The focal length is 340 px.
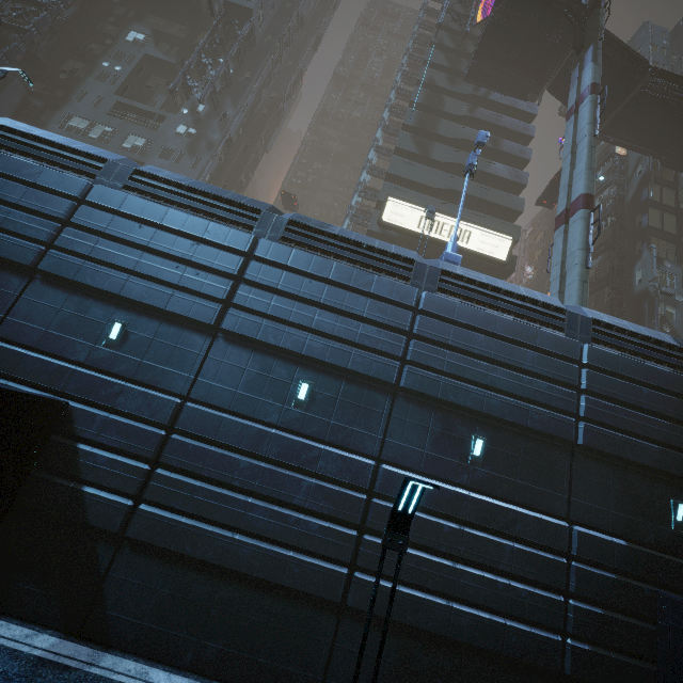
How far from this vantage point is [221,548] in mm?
8875

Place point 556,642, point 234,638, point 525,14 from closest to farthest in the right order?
point 234,638 → point 556,642 → point 525,14

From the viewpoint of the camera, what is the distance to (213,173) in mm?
31938

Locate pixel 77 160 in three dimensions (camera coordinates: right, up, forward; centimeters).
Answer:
(-978, 670, 1265)

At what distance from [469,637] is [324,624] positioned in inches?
148

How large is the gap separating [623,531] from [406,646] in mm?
7358

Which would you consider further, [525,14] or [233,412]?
[525,14]

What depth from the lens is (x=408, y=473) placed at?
1003 centimetres

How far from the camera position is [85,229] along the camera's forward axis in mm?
11328

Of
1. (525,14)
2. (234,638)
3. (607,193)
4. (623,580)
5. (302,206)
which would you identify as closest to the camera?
(234,638)

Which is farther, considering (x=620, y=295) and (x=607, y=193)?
(x=607, y=193)

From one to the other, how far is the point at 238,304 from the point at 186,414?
3685mm

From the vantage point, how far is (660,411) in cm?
1152

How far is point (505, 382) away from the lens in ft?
36.8

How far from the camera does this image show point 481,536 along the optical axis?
967cm

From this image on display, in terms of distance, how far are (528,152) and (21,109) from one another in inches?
1759

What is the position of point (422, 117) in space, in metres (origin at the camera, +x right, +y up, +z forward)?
(7.28, 20.19, 30.84)

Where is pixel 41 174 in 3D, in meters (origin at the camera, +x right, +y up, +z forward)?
(-10.27, 5.71, 11.67)

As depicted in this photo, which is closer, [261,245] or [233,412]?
[233,412]

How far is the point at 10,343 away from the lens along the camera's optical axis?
33.7 ft

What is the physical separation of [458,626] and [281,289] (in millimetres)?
10754

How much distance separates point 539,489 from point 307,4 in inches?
2176

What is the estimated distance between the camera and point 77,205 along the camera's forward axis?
11.6m
